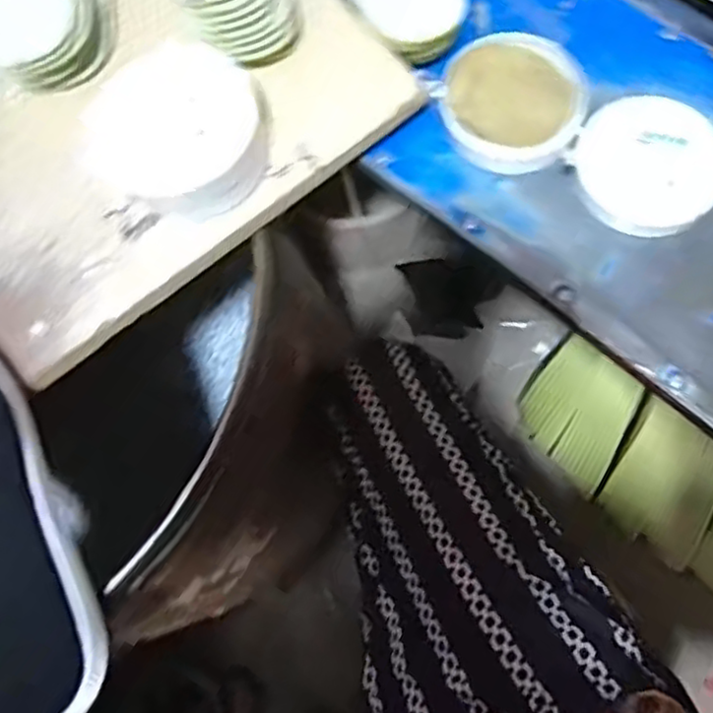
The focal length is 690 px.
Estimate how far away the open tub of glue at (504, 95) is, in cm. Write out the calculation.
Edges: (437, 102), (588, 102)
True size ≈ 11.0 cm
Size in the image = 588 - 437 = 151 px
Distance from the camera = focal length · true size / size in the image = 690 · 11.0 / 151 = 50.3 cm
